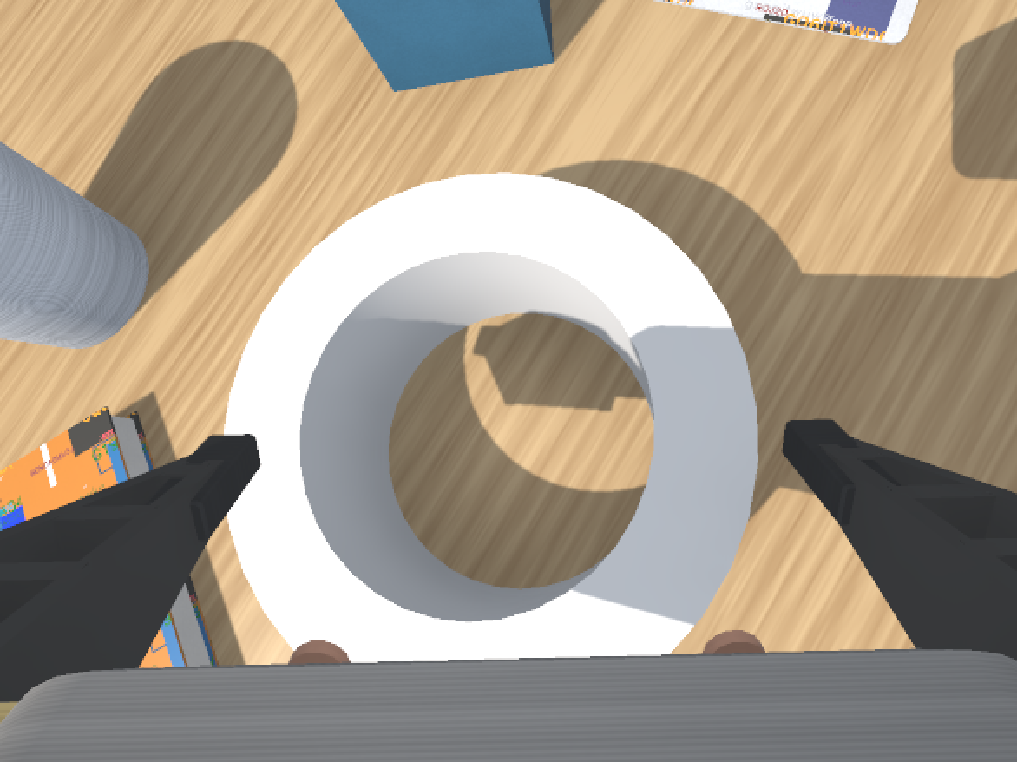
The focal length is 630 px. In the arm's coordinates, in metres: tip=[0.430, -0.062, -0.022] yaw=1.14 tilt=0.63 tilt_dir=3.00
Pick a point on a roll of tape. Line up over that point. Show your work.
Roll of tape: at (361, 361)
Going straight down, the gripper lands at: (563, 461)
Error right in the image ~ -0.046 m
Error up in the image ~ 0.025 m
Image right, in the arm's axes = (cos(yaw), sin(yaw)) = (cos(1.14), sin(1.14)) = (0.418, 0.909)
Image up, in the arm's axes = (-sin(yaw), cos(yaw)) = (-0.909, 0.418)
Move = error right * image right + error up * image up = -0.046 * (0.418, 0.909) + 0.025 * (-0.909, 0.418) = (-0.042, -0.031) m
Target = tip + move = (0.430, -0.062) + (-0.042, -0.031) = (0.388, -0.093) m
Length of the move = sqrt((-0.042)**2 + (-0.031)**2) = 0.052 m
Lined up already (within 0.02 m)? 0.052 >= 0.02, so no
